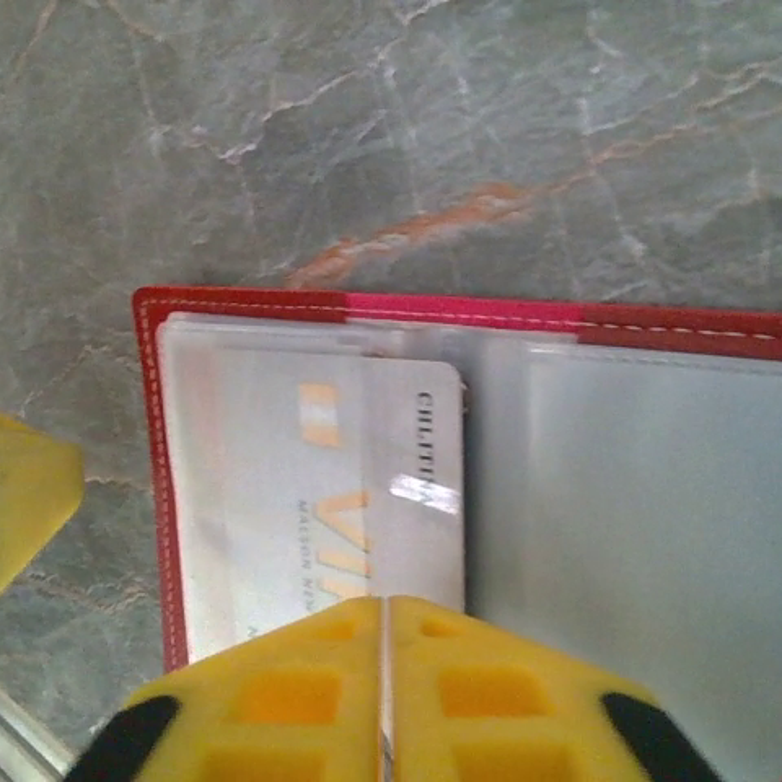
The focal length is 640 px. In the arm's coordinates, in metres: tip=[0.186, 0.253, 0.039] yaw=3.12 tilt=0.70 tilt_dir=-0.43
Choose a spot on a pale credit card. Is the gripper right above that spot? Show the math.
Pale credit card: at (329, 489)
Spot straight below the gripper: (453, 576)
Gap right in the image: about -0.024 m
Gap up in the image: about 0.010 m
Image right, in the arm's axes = (cos(yaw), sin(yaw)) = (cos(3.12), sin(3.12)) = (-1.000, 0.022)
Image up, in the arm's axes = (-sin(yaw), cos(yaw)) = (-0.022, -1.000)
Move = gap right * image right + gap up * image up = -0.024 * (-1.000, 0.022) + 0.010 * (-0.022, -1.000) = (0.024, -0.011) m
Goal = tip + move = (0.186, 0.253) + (0.024, -0.011) = (0.210, 0.242) m
Length of the move = sqrt(0.024^2 + (-0.011)^2) = 0.026 m
Lined up (within 0.02 m)? 0.026 >= 0.02, so no
